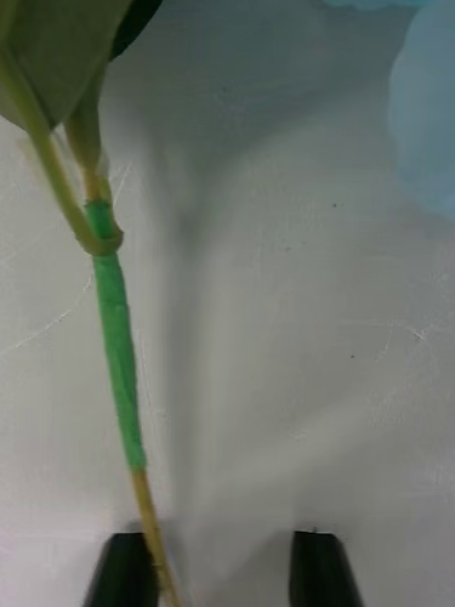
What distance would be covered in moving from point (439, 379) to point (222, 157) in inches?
2.35

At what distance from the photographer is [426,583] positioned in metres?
0.108

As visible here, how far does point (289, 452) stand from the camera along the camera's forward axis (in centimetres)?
9.8

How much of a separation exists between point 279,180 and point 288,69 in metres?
0.018

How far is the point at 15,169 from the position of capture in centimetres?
8.2

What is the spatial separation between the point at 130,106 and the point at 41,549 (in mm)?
96

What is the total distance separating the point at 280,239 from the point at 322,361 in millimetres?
25

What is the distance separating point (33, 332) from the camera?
0.298 feet

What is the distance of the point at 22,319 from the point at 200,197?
0.041 m

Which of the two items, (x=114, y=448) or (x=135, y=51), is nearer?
(x=135, y=51)

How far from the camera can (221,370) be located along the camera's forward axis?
0.093 metres

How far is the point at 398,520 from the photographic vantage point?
10.3 centimetres

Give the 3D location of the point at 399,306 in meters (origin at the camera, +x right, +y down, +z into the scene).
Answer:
(0.032, 0.001, 0.089)

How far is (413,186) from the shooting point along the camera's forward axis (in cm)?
8.3

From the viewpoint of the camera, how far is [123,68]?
0.256ft

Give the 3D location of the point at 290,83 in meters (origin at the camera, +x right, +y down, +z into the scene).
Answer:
(0.010, -0.036, 0.079)

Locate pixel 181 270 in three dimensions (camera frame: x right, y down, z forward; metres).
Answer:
(-0.008, -0.006, 0.087)

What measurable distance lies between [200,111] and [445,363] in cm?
6.6

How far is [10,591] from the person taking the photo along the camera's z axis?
0.109 metres

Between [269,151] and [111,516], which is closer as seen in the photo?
[269,151]

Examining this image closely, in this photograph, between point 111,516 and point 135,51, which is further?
point 111,516
